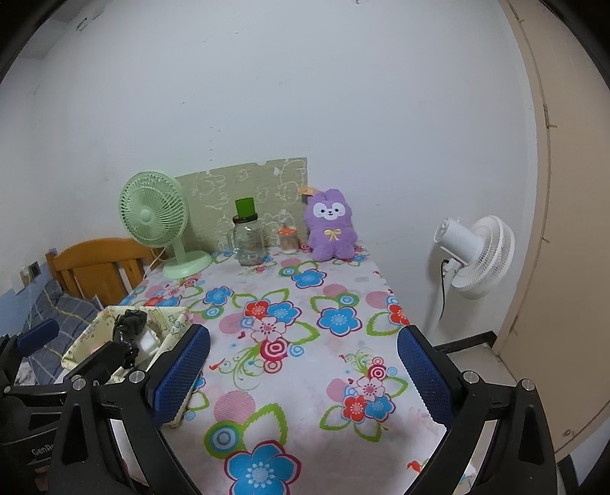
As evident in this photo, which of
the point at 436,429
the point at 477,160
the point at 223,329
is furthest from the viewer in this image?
the point at 477,160

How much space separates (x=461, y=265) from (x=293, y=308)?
572mm

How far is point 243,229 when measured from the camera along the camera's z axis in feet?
2.05

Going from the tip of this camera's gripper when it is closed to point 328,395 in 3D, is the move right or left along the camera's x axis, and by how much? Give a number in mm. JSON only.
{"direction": "right", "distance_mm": 33}

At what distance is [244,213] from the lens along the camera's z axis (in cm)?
61.1

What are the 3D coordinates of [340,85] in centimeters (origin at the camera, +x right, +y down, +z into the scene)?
(11.5, -54.4, 57.2)

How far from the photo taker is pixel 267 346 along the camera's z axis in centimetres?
36.9

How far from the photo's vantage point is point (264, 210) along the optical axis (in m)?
0.74

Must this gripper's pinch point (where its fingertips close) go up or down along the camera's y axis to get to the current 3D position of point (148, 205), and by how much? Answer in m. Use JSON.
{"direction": "up", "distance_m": 0.177}

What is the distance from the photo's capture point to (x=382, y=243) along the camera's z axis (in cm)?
79.1

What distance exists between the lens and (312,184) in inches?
28.00

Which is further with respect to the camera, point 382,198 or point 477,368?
point 477,368

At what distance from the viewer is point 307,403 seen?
0.870ft

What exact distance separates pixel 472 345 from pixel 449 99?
4.186 feet

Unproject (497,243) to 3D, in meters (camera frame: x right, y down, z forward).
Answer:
(0.563, -0.052, 0.508)

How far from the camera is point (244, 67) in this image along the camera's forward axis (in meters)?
0.54

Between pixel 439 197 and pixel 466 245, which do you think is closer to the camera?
pixel 466 245

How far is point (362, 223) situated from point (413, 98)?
0.48 m

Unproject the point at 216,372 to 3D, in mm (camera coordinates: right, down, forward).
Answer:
(-135, 174, 318)

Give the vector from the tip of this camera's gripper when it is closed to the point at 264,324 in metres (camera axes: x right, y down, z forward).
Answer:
(-0.073, 0.082, 0.290)

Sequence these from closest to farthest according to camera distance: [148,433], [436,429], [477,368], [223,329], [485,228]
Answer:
[148,433] < [436,429] < [223,329] < [485,228] < [477,368]

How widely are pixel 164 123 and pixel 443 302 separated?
3.758ft

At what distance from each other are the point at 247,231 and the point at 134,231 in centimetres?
33.3

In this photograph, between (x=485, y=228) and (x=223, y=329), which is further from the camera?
(x=485, y=228)

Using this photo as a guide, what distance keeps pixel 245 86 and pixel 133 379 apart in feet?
2.58

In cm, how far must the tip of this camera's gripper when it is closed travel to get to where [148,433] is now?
10.0

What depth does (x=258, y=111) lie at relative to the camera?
1.997 ft
